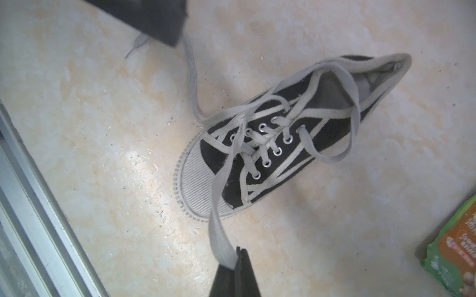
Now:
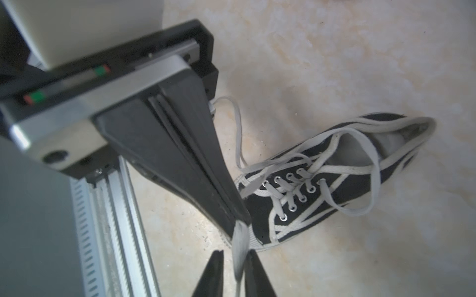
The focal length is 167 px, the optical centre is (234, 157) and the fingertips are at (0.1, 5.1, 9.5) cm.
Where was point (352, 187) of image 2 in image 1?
[329, 134]
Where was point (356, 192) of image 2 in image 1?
[332, 139]
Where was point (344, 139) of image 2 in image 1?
[322, 81]
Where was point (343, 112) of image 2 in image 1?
[310, 59]
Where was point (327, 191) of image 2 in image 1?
[308, 138]
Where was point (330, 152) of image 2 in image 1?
[311, 93]
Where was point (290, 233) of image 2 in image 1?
[263, 191]
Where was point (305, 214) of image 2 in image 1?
[280, 169]
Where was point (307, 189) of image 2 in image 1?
[283, 140]
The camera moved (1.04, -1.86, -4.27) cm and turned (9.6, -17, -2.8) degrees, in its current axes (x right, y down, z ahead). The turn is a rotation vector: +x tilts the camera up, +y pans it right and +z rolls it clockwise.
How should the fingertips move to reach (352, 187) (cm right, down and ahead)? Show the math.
Match in image 1: (329, 134)
Lens distortion: small
With the camera's turn undone = (329, 134) rotated by (-9.6, 17, 2.8) degrees = (410, 167)
Shift in x = 410 - 352 = 58 px
Pixels from centre = 410 - 234 = 176 px
Depth = (focal length * move right - pixels from centre * move ahead) / shift = (167 * 1.04 - 176 * (-4.27)) / 58 = (173.68 - (-751.52)) / 58 = 925.2 / 58 = 16.0 cm
Right of the camera: about 11.3 cm
Down from the camera: about 2.6 cm
From the fingertips = (right, down, depth) - fingertips = (11.3, 2.6, 16.0) - (0.1, 5.1, 9.5) = (11.2, -2.5, 6.5) cm
If I closed now, would that point be between the fingertips? no
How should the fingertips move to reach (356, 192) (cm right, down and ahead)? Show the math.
Match in image 1: (332, 139)
Lens distortion: small
With the camera's turn undone = (332, 139) rotated by (-9.6, 17, 2.8) degrees = (416, 174)
Shift in x = 416 - 356 = 60 px
Pixels from centre = 416 - 234 = 182 px
Depth = (focal length * move right - pixels from centre * move ahead) / shift = (167 * 1.04 - 182 * (-4.27)) / 60 = (173.68 - (-777.14)) / 60 = 950.82 / 60 = 15.8 cm
Right of the camera: about 11.6 cm
Down from the camera: about 3.1 cm
From the fingertips = (right, down, depth) - fingertips = (11.6, 3.1, 15.8) - (0.1, 5.1, 9.5) = (11.5, -2.0, 6.3) cm
If I closed now, would that point be between the fingertips? no
